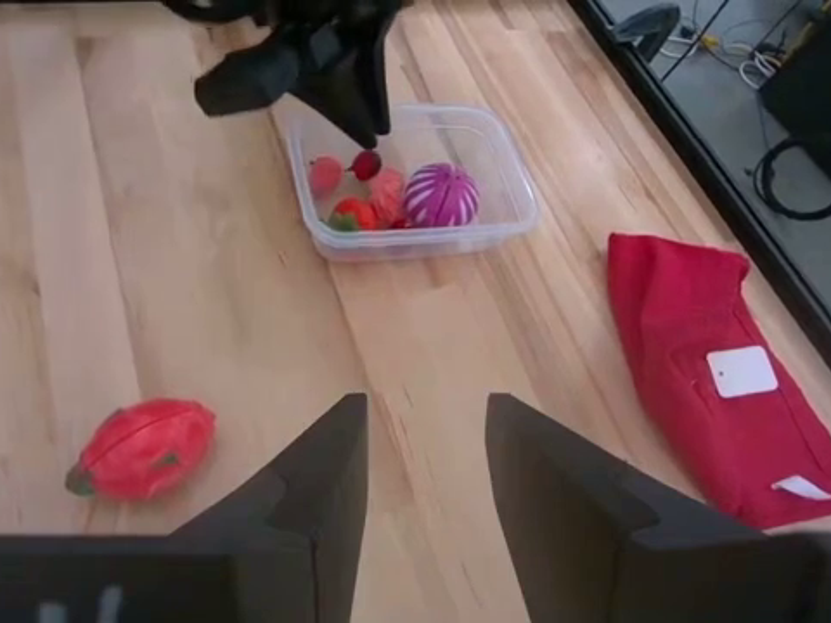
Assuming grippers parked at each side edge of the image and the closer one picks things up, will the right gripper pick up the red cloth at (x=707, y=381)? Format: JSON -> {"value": "yes"}
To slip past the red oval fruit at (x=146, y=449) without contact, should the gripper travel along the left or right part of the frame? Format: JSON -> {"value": "right"}
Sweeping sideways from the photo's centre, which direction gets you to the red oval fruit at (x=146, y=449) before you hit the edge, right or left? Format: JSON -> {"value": "left"}
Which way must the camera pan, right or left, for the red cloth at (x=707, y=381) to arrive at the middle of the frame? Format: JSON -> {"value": "right"}
